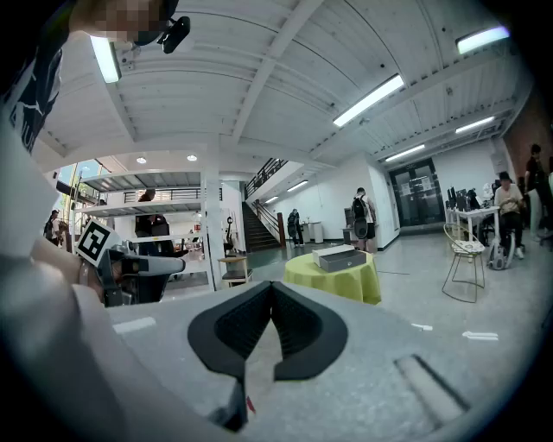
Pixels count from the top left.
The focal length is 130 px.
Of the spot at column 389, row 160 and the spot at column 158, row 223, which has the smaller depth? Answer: spot at column 158, row 223
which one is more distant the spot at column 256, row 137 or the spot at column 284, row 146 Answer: spot at column 284, row 146
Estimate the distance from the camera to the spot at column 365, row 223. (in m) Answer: 2.47
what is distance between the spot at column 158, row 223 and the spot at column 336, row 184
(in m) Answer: 4.70
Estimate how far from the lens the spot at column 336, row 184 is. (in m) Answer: 3.98
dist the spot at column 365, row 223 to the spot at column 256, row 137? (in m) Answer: 2.96
